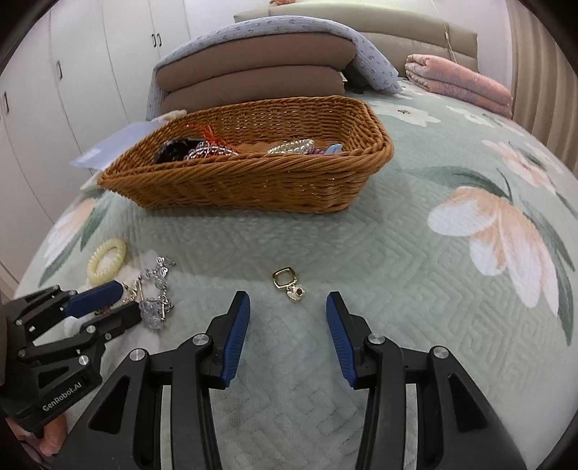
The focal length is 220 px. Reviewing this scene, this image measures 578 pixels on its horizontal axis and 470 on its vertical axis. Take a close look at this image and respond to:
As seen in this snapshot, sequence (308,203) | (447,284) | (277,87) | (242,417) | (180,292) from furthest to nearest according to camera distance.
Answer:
(277,87), (308,203), (180,292), (447,284), (242,417)

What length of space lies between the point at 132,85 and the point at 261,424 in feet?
5.532

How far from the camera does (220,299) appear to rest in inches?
5.33

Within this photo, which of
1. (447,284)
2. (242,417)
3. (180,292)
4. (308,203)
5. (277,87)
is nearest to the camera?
(242,417)

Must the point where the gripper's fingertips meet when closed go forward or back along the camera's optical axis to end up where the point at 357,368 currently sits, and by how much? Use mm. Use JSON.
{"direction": "back", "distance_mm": 60}

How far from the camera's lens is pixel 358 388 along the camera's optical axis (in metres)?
0.067

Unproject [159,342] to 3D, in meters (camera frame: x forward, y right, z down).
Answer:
(0.117, -0.085, 0.066)

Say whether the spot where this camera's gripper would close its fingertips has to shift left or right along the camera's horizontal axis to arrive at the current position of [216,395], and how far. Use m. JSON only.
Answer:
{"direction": "left", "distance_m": 0.039}

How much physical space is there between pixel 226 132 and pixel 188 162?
6.76 inches

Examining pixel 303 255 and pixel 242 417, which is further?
pixel 303 255

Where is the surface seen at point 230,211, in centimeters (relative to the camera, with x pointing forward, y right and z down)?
(19.3, -5.2, -2.6)

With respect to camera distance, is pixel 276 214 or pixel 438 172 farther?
pixel 438 172

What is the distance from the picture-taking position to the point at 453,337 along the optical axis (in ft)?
0.312

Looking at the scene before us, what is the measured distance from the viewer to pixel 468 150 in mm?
256

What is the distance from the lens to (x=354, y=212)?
0.177m

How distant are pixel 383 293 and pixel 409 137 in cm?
28.5

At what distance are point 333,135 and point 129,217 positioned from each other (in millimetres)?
272

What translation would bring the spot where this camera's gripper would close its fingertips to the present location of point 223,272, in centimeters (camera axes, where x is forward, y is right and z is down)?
(2.1, -4.6, -1.5)

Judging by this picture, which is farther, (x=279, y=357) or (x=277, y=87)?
(x=277, y=87)

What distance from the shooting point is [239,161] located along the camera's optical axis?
0.128 m

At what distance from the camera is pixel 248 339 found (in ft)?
0.375

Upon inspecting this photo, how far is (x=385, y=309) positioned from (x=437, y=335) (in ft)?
0.124

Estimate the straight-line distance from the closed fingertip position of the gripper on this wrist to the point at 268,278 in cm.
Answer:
2.3

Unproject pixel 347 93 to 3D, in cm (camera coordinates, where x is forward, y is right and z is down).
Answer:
(55.6, 18.3, -45.3)

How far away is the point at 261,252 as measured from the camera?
15.9cm

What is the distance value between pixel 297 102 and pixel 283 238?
193mm

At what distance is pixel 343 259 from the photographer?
0.146 m
